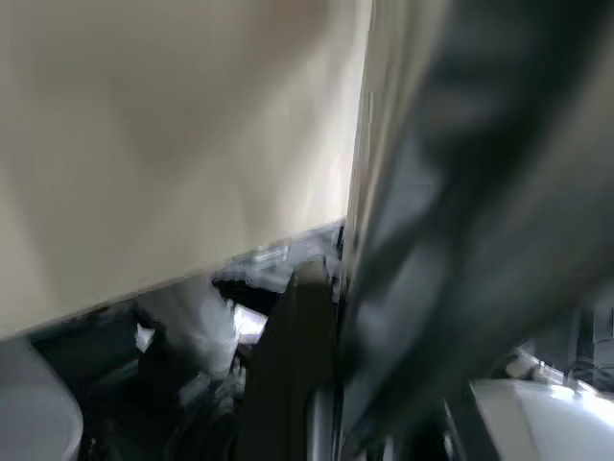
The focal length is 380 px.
Query: From the camera, how far is the surface at x=457, y=317? Reply in plain English.
Result: That's 81 mm.
Query: What's the depth of the surface at x=21, y=71 in this frame? Reply in plain English.
Result: Roughly 91 mm from the viewpoint.
Query: Distance of the surface at x=112, y=116 from the lens? Reply in plain English.
Result: About 116 mm from the camera.
Query: Tell me how far into the scene the surface at x=450, y=307 sits, measured from the camera. Reply in plain English.
Result: Approximately 81 mm.
Query: Need to know if the surface at x=87, y=123 is further from the camera than the surface at x=439, y=356.
Result: yes
Query: Quick sanity check: the surface at x=342, y=392 more than 32 mm out from the camera?
Result: yes
Query: Could you work out the distance between the surface at x=450, y=307 and the surface at x=21, y=71? Reply in plain English.
Result: approx 115 mm
